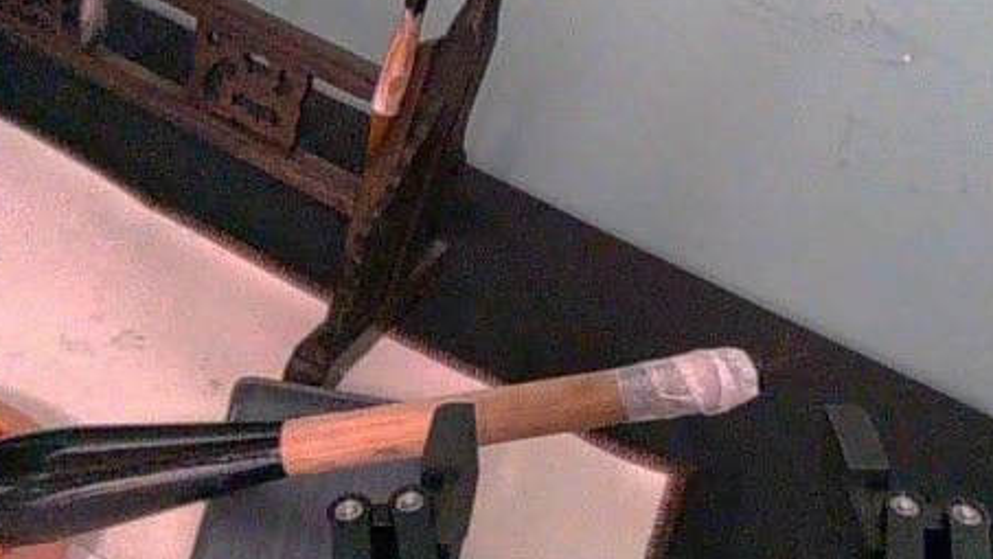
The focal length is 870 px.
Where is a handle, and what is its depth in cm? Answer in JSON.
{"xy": [715, 378], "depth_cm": 21.1}
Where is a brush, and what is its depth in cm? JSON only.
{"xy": [53, 485], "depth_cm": 18.8}
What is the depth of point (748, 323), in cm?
45.5
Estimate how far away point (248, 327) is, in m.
0.325
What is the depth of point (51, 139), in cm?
37.5
